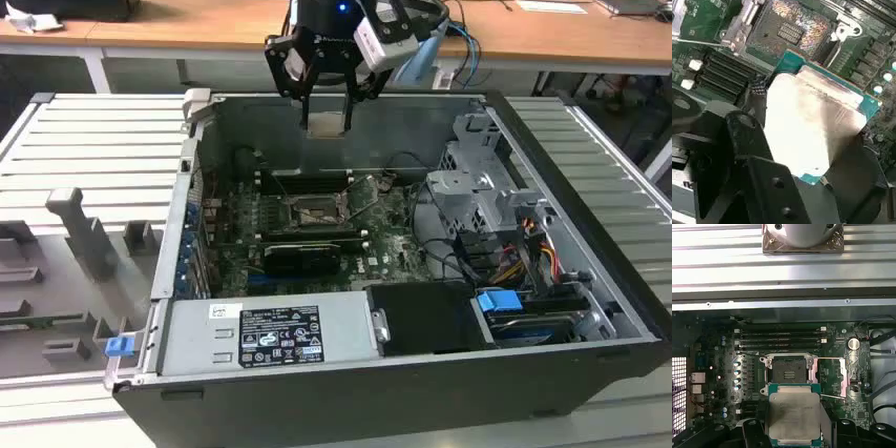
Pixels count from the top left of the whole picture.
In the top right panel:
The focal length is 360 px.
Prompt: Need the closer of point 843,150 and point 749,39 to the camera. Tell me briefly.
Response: point 843,150

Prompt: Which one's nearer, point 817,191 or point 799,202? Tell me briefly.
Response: Closer: point 799,202

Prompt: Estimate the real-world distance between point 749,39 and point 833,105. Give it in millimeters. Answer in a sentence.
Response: The distance is about 175 mm.

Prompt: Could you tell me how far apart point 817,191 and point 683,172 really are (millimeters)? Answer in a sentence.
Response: My estimate is 225 mm.

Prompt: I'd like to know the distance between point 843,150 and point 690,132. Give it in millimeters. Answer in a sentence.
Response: They're about 70 mm apart.

